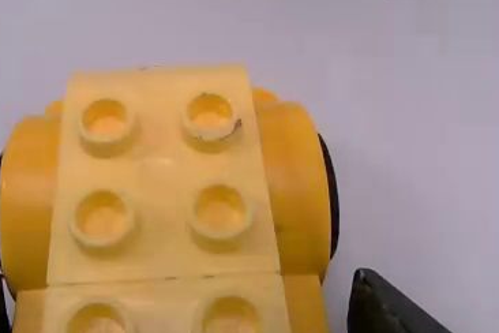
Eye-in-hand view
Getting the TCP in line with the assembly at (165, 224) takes 0.2 cm to the left and 2.7 cm up.
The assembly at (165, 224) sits 7.2 cm from the camera.
